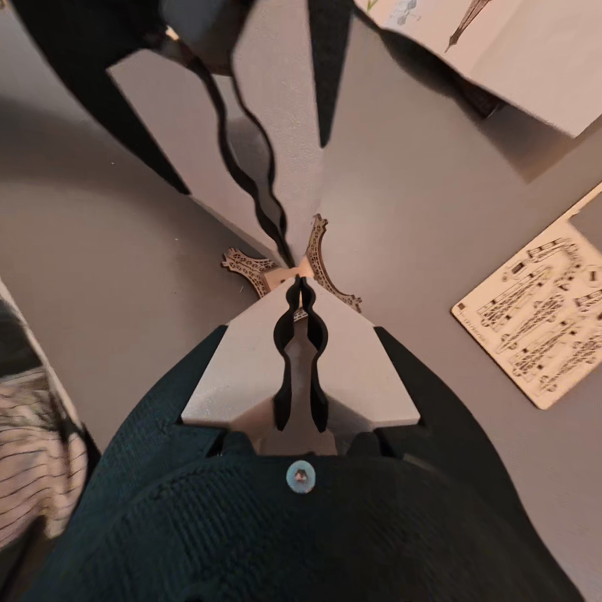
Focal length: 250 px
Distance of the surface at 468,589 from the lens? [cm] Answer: 3.7 cm or so.
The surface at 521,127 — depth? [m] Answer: About 0.197 m from the camera.
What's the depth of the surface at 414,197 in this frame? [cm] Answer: Roughly 19.5 cm.
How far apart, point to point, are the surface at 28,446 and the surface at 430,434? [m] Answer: 0.302 m or so.
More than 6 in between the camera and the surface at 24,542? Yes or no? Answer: Yes
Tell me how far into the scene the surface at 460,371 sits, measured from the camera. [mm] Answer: 181 mm.
